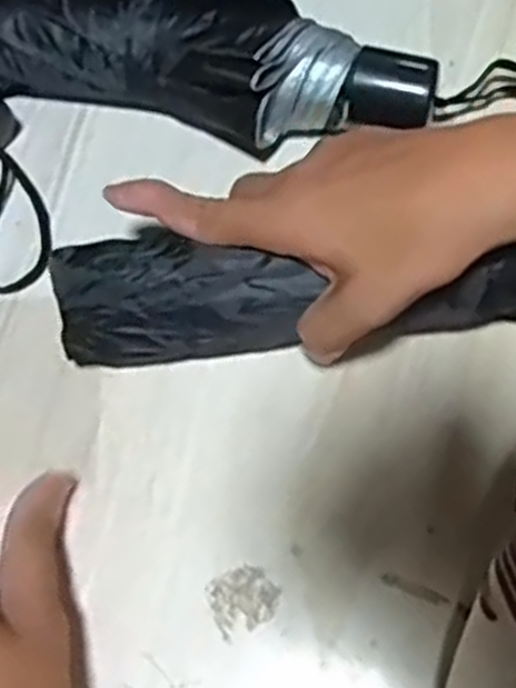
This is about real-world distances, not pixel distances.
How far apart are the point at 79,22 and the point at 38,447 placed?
7.78 inches

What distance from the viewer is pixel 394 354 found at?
0.381m

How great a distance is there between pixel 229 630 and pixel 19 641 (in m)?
0.082

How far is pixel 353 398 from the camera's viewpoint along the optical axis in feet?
1.234

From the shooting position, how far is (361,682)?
34.1cm

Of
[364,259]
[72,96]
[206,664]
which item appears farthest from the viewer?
[72,96]

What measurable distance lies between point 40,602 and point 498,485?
0.605 feet

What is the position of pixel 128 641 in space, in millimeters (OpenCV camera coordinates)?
(-50, 115, 354)

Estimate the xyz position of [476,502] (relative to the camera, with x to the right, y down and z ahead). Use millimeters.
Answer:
(91, 66, 360)

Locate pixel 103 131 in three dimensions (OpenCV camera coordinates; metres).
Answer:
(-0.079, -0.109, 0.440)

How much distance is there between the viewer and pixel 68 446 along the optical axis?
38.9 centimetres

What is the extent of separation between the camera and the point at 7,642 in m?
0.307

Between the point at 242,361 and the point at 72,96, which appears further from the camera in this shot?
the point at 72,96

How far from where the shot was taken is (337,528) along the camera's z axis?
36.2 cm

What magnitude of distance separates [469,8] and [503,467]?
9.68 inches

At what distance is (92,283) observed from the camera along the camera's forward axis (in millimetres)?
359

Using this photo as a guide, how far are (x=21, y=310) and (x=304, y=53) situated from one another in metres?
0.176

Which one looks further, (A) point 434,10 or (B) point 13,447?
(A) point 434,10

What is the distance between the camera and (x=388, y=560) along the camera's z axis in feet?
1.169

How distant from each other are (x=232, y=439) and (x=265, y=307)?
6.4 centimetres

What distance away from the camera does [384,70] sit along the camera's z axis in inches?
15.57

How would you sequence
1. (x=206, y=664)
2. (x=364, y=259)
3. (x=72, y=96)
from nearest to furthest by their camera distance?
(x=364, y=259), (x=206, y=664), (x=72, y=96)

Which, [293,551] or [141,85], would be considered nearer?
[293,551]
